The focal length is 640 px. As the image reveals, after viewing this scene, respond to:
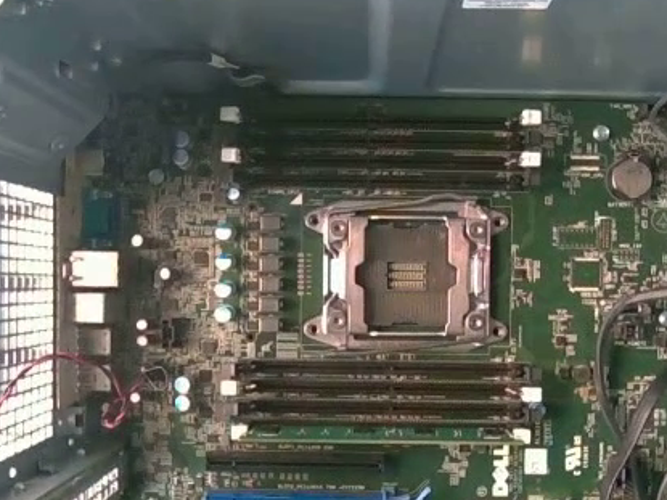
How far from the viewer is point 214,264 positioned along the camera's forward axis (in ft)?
1.09

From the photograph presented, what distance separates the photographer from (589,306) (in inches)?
12.55

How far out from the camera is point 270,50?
284mm

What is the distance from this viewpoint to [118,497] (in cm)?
31.7

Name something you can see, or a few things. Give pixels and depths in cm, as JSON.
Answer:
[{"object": "socket", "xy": [407, 274], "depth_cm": 32.4}]

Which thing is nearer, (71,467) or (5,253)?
(5,253)

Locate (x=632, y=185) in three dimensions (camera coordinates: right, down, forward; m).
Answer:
(0.152, -0.033, 0.316)

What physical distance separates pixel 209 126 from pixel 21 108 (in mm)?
112

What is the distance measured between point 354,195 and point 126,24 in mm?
133

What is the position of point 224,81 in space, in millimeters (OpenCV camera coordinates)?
(-53, -82, 318)

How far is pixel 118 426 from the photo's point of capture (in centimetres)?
33.1

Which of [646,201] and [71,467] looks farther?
[646,201]

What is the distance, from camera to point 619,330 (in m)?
0.31

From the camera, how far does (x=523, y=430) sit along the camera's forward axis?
29.9 cm

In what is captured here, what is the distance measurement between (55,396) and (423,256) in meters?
0.19

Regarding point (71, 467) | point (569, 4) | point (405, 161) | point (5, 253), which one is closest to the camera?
point (569, 4)

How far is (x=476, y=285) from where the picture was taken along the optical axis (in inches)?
12.53

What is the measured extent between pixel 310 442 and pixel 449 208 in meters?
0.14
